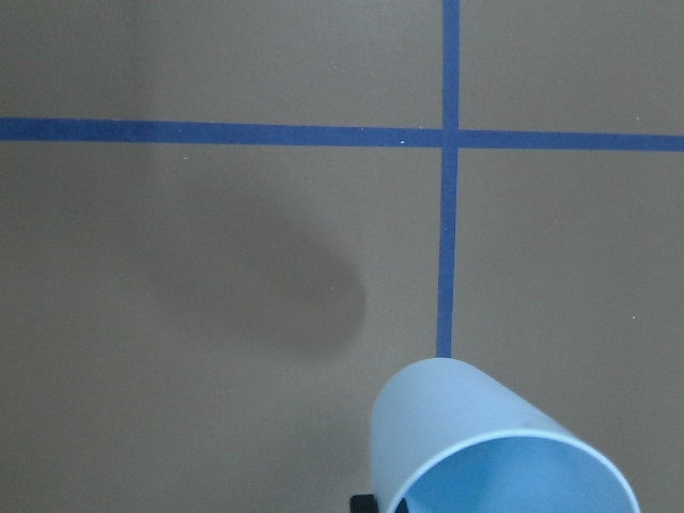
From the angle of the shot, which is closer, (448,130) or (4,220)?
(4,220)

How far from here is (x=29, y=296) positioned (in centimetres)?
23.0

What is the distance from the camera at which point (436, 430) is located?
6.27 inches

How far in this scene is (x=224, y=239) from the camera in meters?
0.249

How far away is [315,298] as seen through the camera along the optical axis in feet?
0.875

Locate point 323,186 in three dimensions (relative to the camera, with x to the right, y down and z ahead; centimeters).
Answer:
(-1.0, -3.8, 25.9)

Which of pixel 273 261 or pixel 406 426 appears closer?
pixel 406 426

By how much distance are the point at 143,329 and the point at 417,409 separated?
0.144 meters

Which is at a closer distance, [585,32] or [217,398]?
[217,398]

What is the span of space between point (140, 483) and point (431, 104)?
0.252 meters

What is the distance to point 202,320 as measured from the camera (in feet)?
0.828

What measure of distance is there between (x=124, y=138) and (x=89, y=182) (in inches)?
1.02

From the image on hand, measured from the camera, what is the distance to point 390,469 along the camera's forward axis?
0.518ft

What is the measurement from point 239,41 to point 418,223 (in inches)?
5.14

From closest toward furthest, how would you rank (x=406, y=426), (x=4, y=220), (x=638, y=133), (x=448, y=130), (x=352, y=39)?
(x=406, y=426) < (x=4, y=220) < (x=352, y=39) < (x=448, y=130) < (x=638, y=133)

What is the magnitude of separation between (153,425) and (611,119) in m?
0.314

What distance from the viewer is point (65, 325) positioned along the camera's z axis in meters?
0.236

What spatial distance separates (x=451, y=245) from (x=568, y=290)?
0.087 m

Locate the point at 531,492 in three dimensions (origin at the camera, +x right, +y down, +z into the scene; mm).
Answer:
(75, 93, 197)

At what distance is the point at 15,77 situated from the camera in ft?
0.706

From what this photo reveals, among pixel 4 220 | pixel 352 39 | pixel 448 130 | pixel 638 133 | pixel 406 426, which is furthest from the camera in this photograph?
pixel 638 133

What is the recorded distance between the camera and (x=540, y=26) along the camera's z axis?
0.278m

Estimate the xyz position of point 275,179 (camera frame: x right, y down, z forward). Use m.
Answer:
(-0.034, -0.040, 0.252)
